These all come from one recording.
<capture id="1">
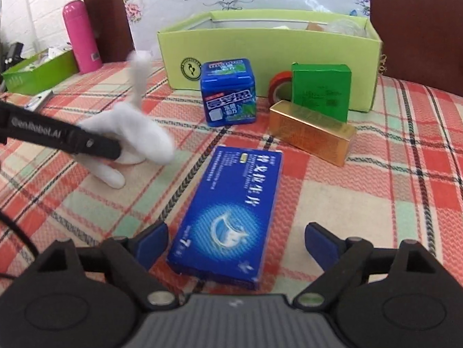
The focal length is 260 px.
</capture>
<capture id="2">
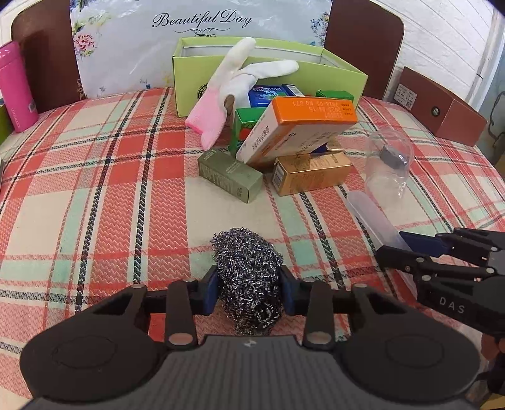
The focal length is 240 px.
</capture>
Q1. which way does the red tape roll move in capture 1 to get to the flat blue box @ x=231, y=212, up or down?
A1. Down

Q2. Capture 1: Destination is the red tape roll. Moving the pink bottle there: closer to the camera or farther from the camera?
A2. Closer

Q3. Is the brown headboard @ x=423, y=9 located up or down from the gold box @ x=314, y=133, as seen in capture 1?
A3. Up

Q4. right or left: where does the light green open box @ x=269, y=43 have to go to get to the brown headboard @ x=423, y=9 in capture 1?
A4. Right

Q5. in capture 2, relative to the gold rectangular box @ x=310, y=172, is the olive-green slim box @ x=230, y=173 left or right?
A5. Left

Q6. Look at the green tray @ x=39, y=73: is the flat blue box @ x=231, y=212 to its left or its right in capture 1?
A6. Right

